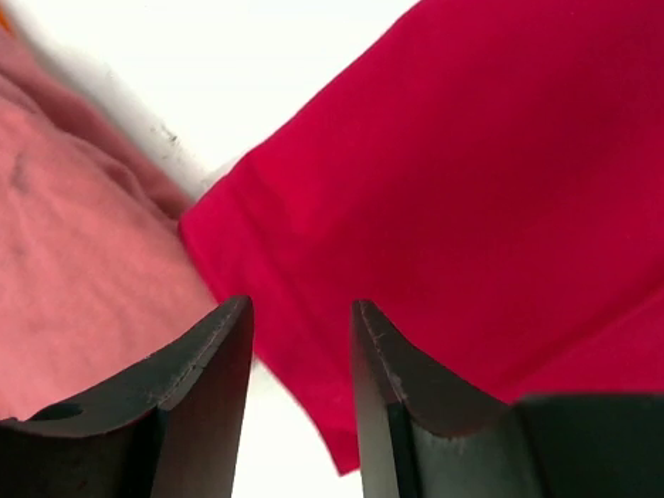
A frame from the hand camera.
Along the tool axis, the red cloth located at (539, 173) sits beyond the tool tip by five centimetres.
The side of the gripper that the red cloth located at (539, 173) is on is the right.
